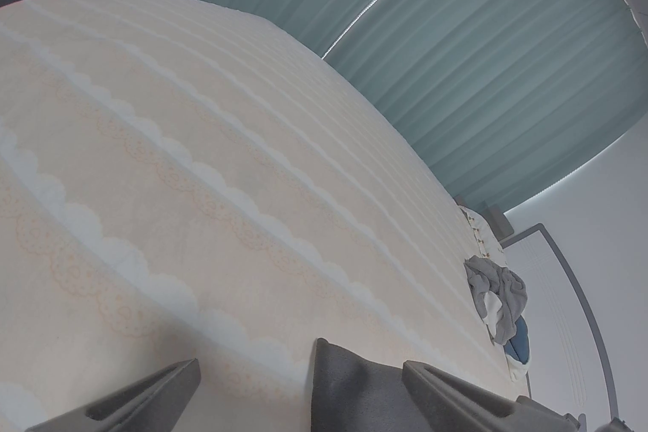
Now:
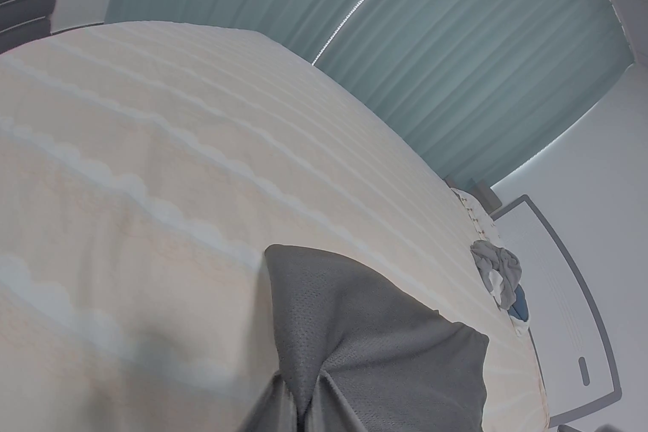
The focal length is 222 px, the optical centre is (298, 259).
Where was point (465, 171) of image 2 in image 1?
[478, 192]
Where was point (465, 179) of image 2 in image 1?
[477, 201]
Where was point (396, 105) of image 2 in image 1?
[407, 109]
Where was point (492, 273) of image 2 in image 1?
[488, 296]
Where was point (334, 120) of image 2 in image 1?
[286, 74]
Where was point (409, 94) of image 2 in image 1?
[422, 99]
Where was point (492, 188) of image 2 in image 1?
[505, 214]
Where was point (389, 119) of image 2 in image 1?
[398, 125]
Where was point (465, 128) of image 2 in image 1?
[480, 143]
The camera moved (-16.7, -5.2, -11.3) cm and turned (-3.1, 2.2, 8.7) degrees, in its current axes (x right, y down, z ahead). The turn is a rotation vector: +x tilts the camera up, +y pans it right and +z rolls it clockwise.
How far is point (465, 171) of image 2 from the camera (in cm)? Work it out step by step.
Same point in image 1: (478, 192)
Lens distortion: too large to triangulate
Depth by eye ≈ 146.5 cm
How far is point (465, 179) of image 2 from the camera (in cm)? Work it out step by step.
Same point in image 1: (477, 201)
Lens distortion: too large to triangulate
Depth by eye ≈ 152.5 cm
